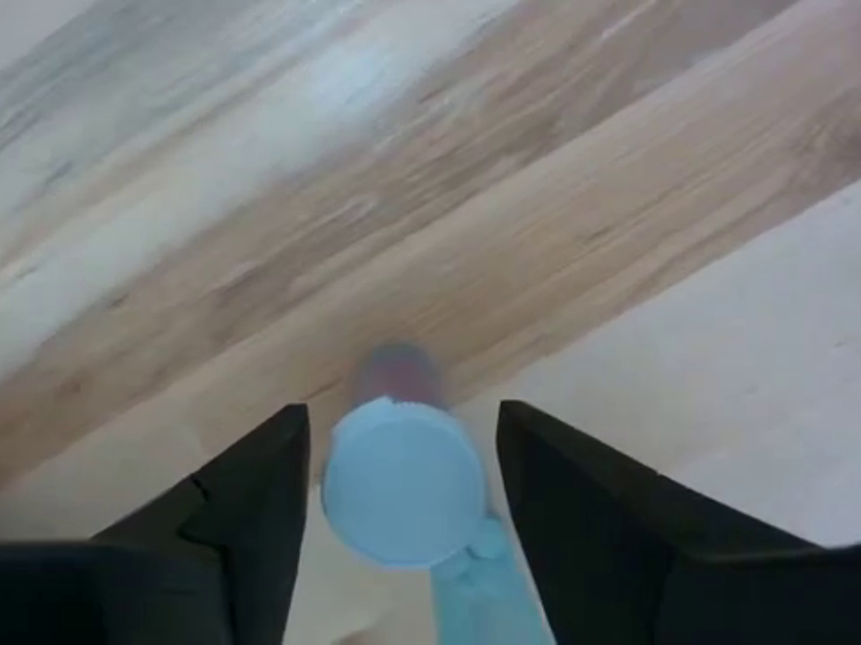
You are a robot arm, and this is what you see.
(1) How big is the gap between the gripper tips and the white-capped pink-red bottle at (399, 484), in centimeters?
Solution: 2.0 cm
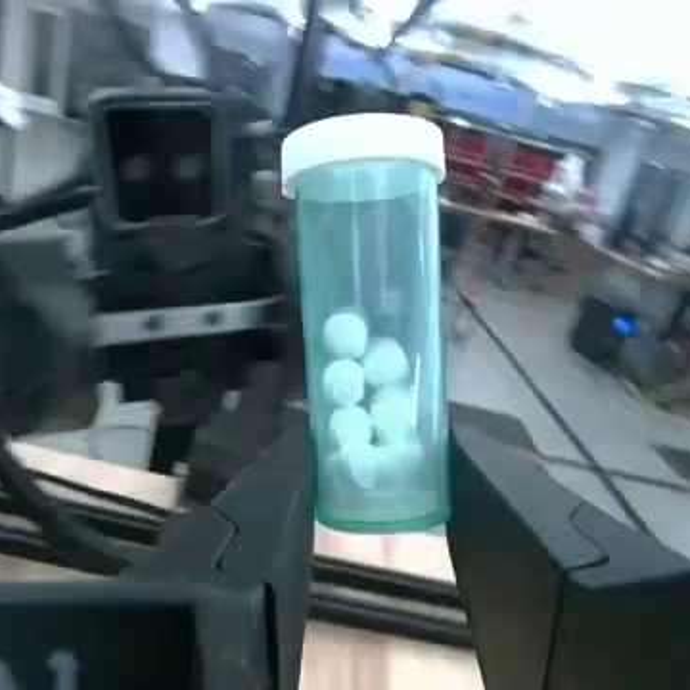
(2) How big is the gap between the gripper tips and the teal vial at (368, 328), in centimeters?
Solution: 2.4 cm
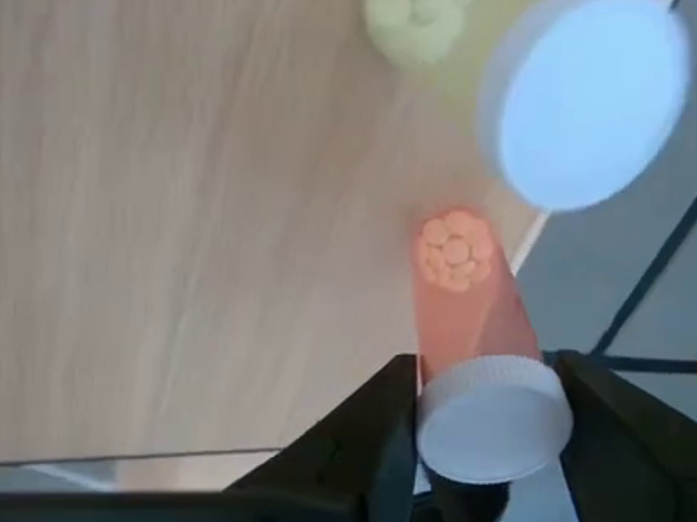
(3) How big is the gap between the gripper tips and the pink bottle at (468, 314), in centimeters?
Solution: 1.4 cm
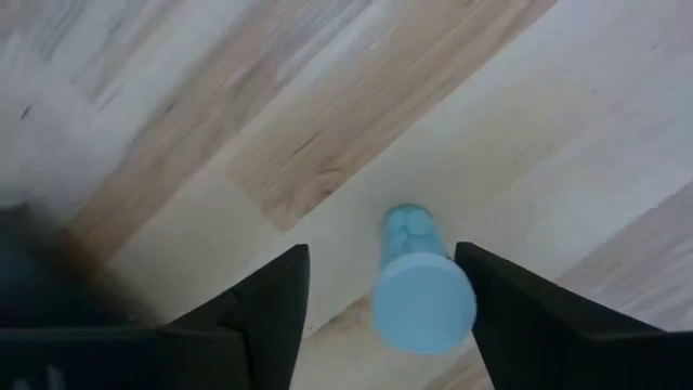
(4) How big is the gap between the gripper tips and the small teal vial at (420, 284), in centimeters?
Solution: 2.3 cm
